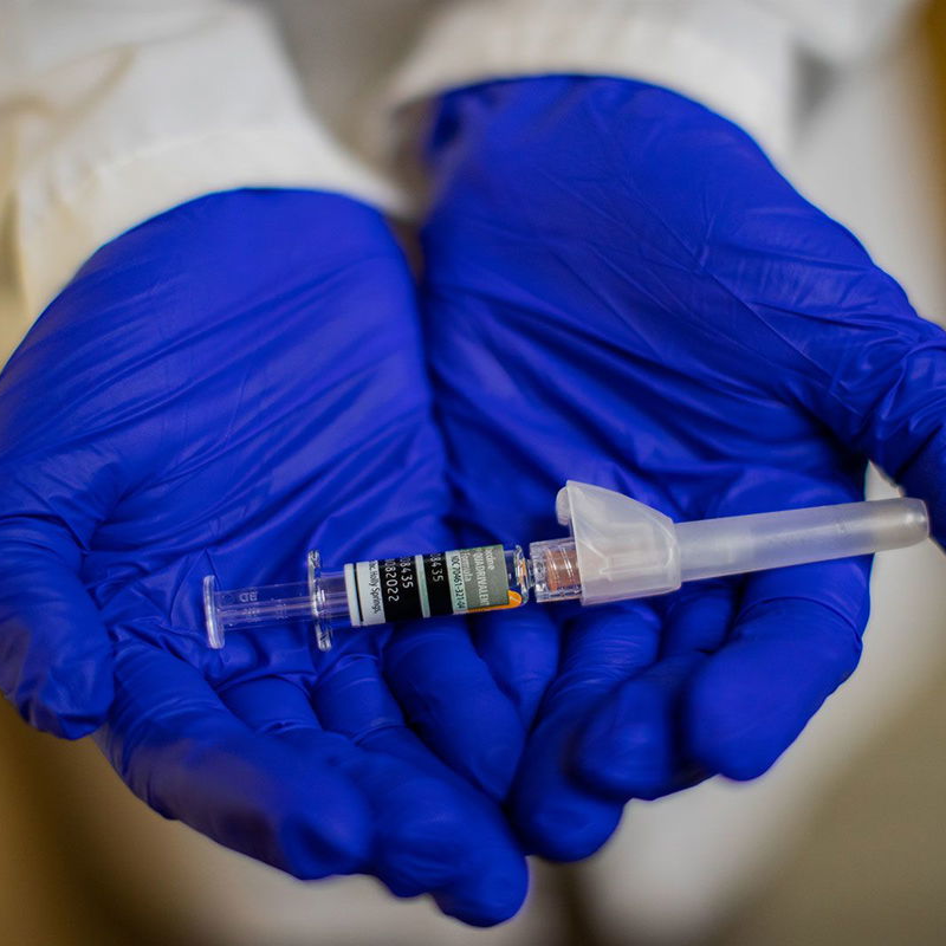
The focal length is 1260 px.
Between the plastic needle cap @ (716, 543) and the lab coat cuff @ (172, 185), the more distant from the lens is the lab coat cuff.
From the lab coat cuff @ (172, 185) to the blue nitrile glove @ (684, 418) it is one hundred eighteen millimetres.
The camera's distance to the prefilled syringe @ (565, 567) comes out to two hundred thirty-four millimetres.
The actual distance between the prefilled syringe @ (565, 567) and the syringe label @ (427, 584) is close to twenty-six millimetres.
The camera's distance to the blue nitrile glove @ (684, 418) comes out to two hundred fifty-four millimetres.
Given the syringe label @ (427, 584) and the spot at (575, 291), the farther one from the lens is the spot at (575, 291).
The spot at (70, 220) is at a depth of two hundred sixty-four millimetres.
